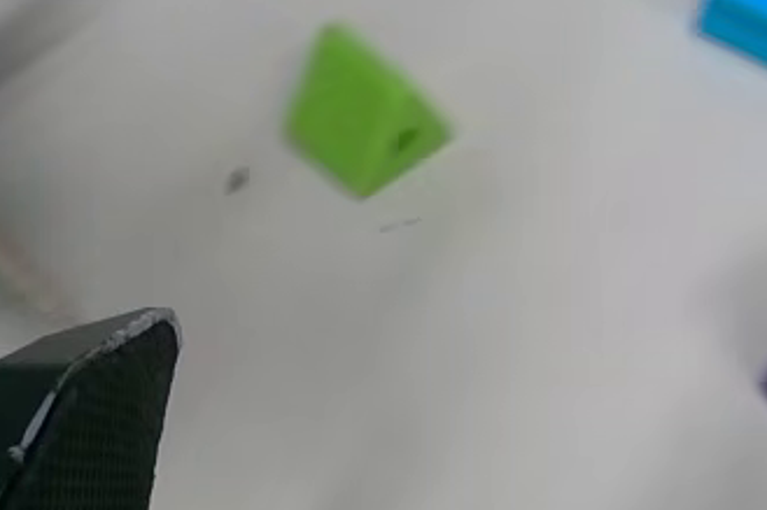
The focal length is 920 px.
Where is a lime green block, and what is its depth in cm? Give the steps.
Pixel: (364, 124)
Edge pixels: (306, 74), (413, 163)
Size in the image = √((413 - 306)² + (163 - 74)²) = 139 px
Physical size ≈ 3.4 cm
Depth = focal length × physical size / size in the image = 920 × 3.4 / 139 = 22.5 cm
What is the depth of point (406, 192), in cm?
22.0
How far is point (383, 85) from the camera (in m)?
0.21
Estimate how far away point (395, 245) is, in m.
0.21
